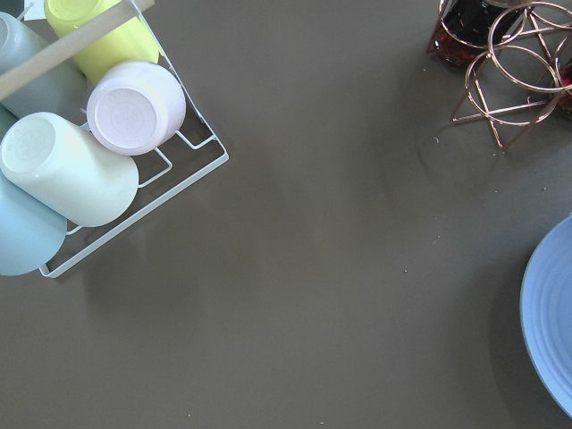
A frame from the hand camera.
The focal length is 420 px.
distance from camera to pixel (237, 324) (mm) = 409
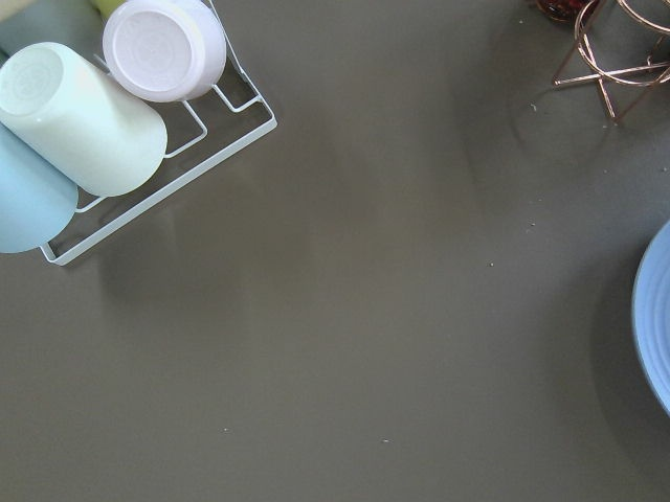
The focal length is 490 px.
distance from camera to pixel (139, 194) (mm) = 427
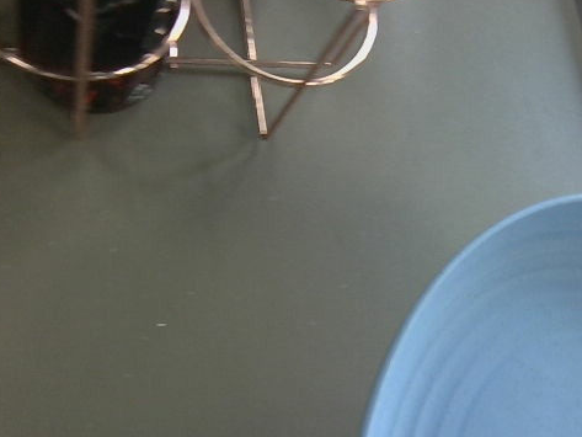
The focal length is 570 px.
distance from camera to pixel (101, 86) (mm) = 246
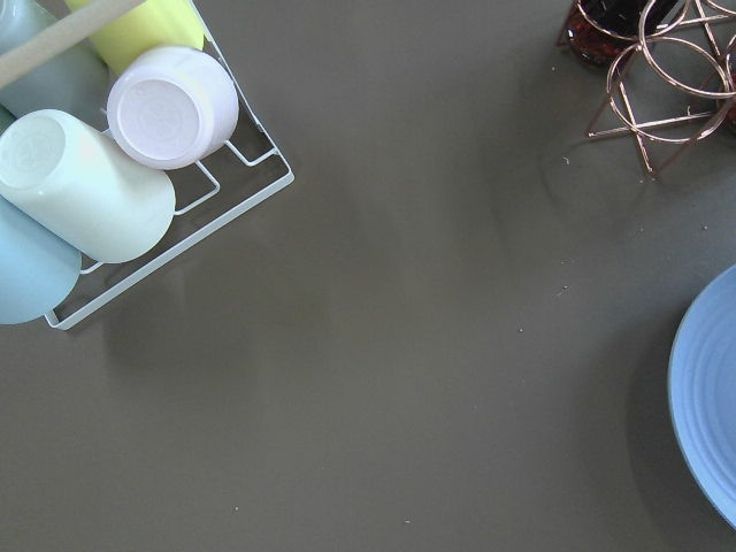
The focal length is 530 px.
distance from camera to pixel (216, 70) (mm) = 344
